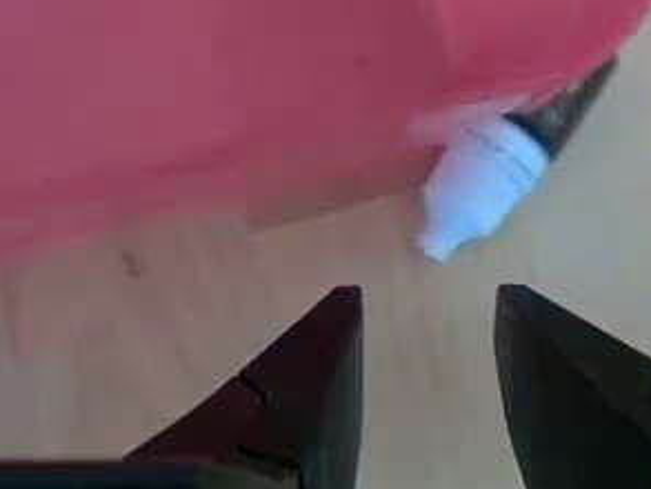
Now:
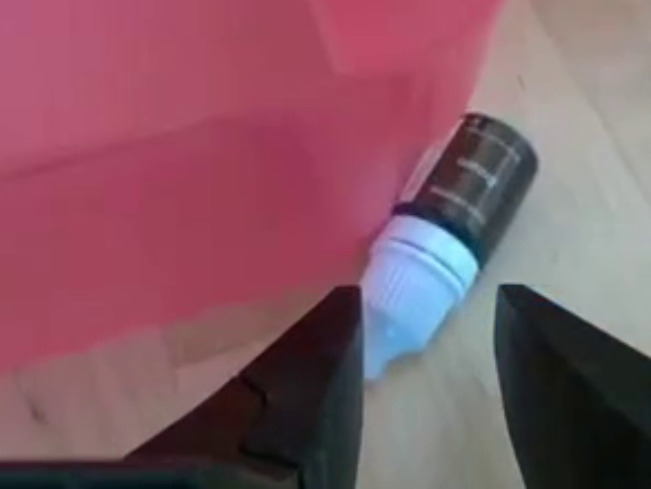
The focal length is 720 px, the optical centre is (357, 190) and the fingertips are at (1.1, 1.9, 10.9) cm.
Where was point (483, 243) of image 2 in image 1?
[555, 142]
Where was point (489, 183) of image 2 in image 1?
[569, 89]
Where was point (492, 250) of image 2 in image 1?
[561, 146]
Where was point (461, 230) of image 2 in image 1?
[537, 132]
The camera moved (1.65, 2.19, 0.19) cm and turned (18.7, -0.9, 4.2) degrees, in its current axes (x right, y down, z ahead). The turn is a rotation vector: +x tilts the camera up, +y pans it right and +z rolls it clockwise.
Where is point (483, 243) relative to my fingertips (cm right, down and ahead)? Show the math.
In image 1: (555, 142)
Lens distortion: small
Corrected for the turn = (555, 142) rotated by (-18.7, 0.9, -4.2) degrees = (578, 366)
Shift in y = 366 - 243 = 123 px
Pixels from centre = 366 - 190 = 176 px
Depth = (focal length * move down - pixels from centre * move ahead) / shift = (720 * 2.19 - 176 * 0.19) / 123 = (1576.8 - 33.44) / 123 = 1543.36 / 123 = 12.5 cm
Right of the camera = (x - centre x) * depth / focal length = (483 - 357) * 12.5 / 720 = 2.2 cm
Down from the camera = (y - centre y) * depth / focal length = (243 - 190) * 12.5 / 720 = 0.9 cm
Offset = (right, down, depth) - fingertips = (2.2, 0.9, 12.5) - (1.1, 1.9, 10.9) = (1.1, -1.0, 1.6) cm
Between the fingers? no
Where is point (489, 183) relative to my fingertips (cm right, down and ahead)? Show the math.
In image 1: (569, 89)
Lens distortion: small
Corrected for the turn = (569, 89) rotated by (-18.7, 0.9, -4.2) degrees = (583, 310)
Shift in y = 310 - 183 = 127 px
Pixels from centre = 310 - 190 = 120 px
Depth = (focal length * move down - pixels from centre * move ahead) / shift = (720 * 2.19 - 120 * 0.19) / 127 = (1576.8 - 22.8) / 127 = 1554 / 127 = 12.2 cm
Right of the camera = (x - centre x) * depth / focal length = (489 - 357) * 12.2 / 720 = 2.2 cm
Down from the camera = (y - centre y) * depth / focal length = (183 - 190) * 12.2 / 720 = -0.1 cm
Offset = (right, down, depth) - fingertips = (2.2, -0.1, 12.2) - (1.1, 1.9, 10.9) = (1.1, -2.0, 1.3) cm
Between the fingers? no
